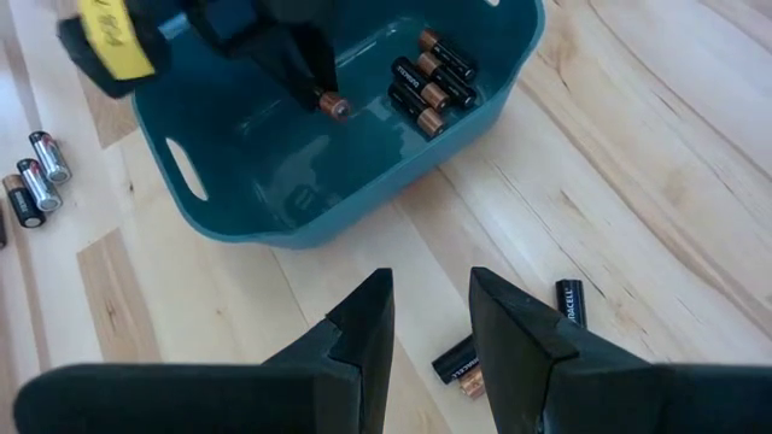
To reach the dark battery seen at (432, 44) starting at the silvery battery seen at (44, 144), which would be the wrong way to move in the image, right or left? -> Left
Told to pick the object farther right in the photo, which should the robot choose: the dark battery seen at (432, 44) or the silvery battery seen at (44, 144)? -> The dark battery
